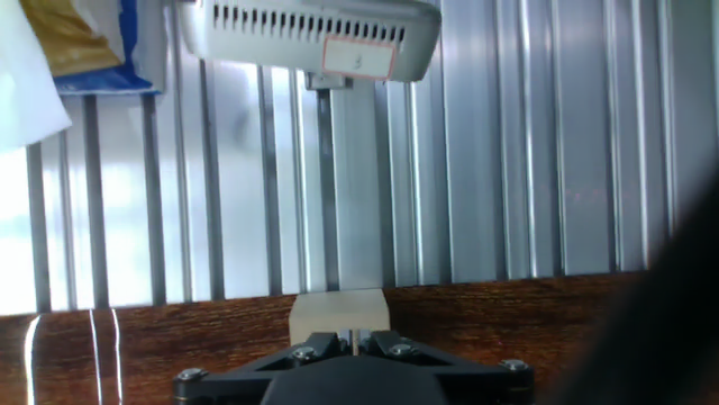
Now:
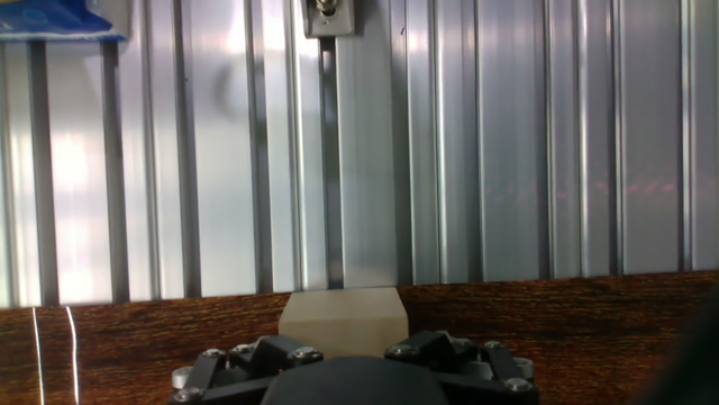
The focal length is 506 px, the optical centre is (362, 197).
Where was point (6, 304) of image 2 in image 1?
[66, 307]
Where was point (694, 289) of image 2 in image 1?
[622, 286]
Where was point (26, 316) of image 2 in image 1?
[83, 317]
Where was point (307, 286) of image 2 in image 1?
[310, 289]
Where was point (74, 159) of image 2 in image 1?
[121, 188]
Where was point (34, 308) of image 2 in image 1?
[90, 310]
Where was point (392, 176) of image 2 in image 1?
[377, 198]
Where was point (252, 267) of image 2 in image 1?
[265, 273]
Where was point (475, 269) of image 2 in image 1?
[445, 273]
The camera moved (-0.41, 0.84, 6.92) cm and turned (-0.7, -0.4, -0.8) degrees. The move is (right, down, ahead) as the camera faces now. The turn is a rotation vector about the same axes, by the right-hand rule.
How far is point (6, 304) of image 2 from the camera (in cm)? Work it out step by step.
In image 1: (66, 307)
Lens distortion: small
Corrected for the turn = (66, 307) rotated by (0.7, 0.4, 0.8) degrees = (70, 296)
Disparity in x = 70 - 6 = 64 px
Pixels from centre = 70 - 362 = -292 px
Depth = (focal length * move right - pixels from centre * move ahead) / disparity = (506 * (-0.41) - (-292) * 6.92) / 64 = (-207.46 - (-2020.64)) / 64 = 1813.18 / 64 = 28.3 cm
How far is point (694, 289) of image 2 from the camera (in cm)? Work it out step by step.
In image 1: (622, 286)
Lens distortion: small
Corrected for the turn = (622, 286) rotated by (0.7, 0.4, 0.8) degrees = (625, 284)
Disparity in x = 625 - 694 = -69 px
Pixels from centre = 625 - 362 = 263 px
Depth = (focal length * move right - pixels from centre * move ahead) / disparity = (506 * (-0.41) - 263 * 6.92) / (-69) = (-207.46 - 1819.96) / (-69) = -2027.42 / (-69) = 29.4 cm
